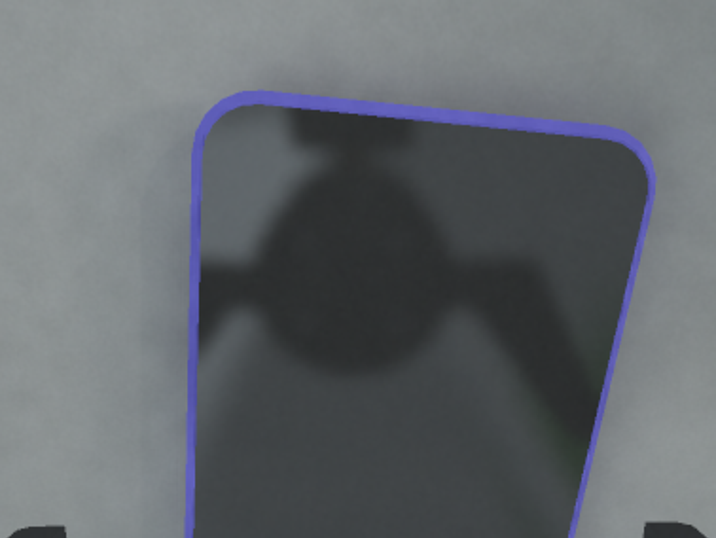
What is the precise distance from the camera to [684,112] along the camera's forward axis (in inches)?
4.01

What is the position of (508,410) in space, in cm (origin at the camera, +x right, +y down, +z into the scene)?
(2.6, 2.4, 10.6)

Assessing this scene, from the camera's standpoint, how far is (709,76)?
101 mm

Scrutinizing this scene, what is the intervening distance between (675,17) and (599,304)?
0.046 meters

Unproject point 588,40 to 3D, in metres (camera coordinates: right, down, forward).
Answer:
(0.036, -0.036, 0.099)

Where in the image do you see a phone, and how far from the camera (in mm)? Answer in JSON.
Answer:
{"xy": [396, 372], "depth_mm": 104}

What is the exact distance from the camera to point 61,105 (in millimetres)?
101

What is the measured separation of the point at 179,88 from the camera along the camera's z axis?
10.0 cm

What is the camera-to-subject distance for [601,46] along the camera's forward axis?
0.099 m

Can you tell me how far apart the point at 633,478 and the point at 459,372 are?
1.80 inches

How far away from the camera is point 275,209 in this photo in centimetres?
9.7

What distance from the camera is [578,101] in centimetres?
10.1

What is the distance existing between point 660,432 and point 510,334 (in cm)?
4.0

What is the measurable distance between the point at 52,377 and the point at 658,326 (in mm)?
110

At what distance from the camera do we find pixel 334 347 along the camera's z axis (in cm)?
10.3
